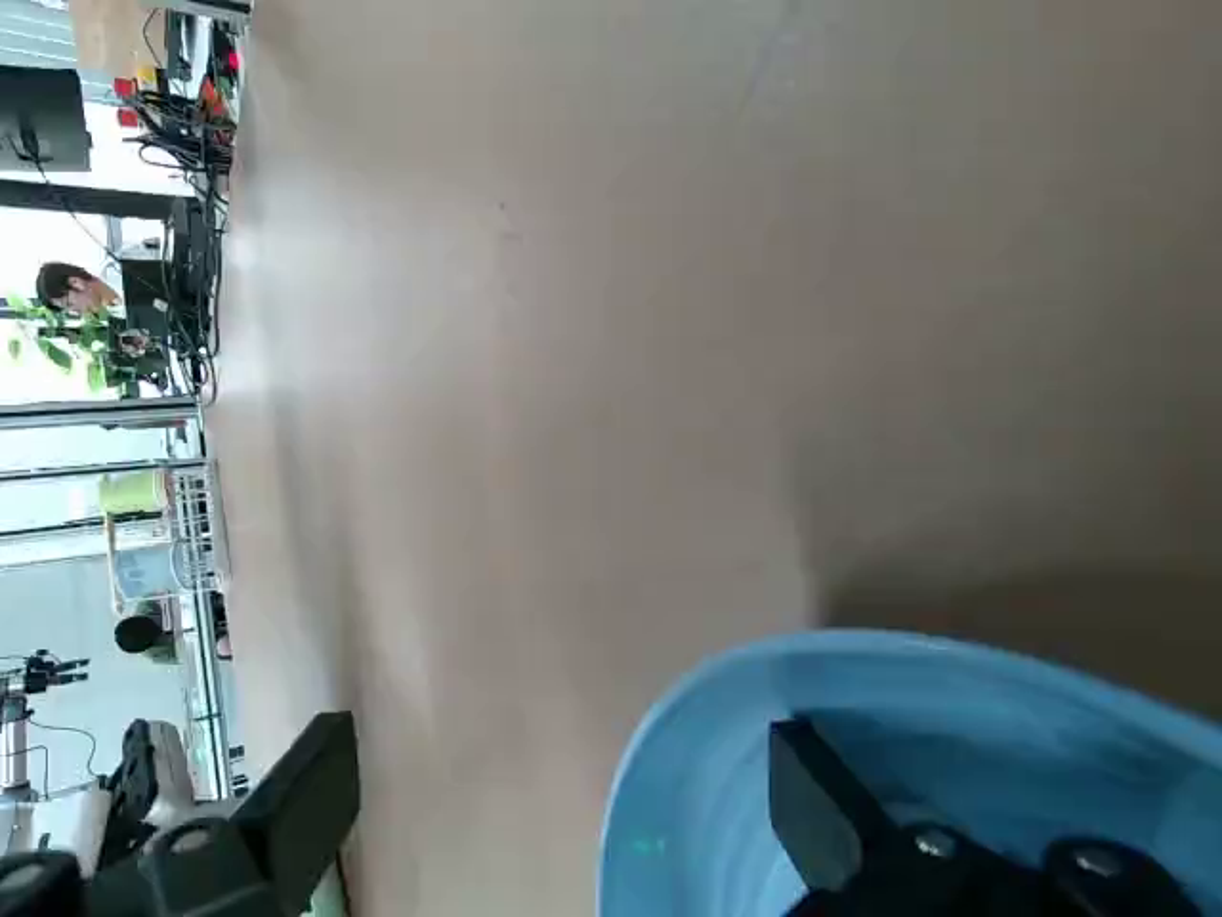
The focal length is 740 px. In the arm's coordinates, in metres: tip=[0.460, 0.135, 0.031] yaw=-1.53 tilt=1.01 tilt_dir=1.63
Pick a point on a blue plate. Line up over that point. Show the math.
Blue plate: at (1003, 746)
Spot straight below the gripper: (711, 679)
Gap right in the image: about 0.071 m
Gap up in the image: about 0.016 m (measured in the arm's xy plane; from this camera angle, the point appears below the landing spot)
Image right, in the arm's axes = (cos(yaw), sin(yaw)) = (cos(-1.53), sin(-1.53)) = (0.041, -0.999)
Image up, in the arm's axes = (-sin(yaw), cos(yaw)) = (0.999, 0.041)
Move = gap right * image right + gap up * image up = 0.071 * (0.041, -0.999) + 0.016 * (0.999, 0.041) = (0.019, -0.070) m
Goal = tip + move = (0.460, 0.135) + (0.019, -0.070) = (0.479, 0.065) m
Length of the move = sqrt(0.019^2 + (-0.070)^2) = 0.073 m
Already lined up (within 0.02 m)? 0.073 >= 0.02, so no
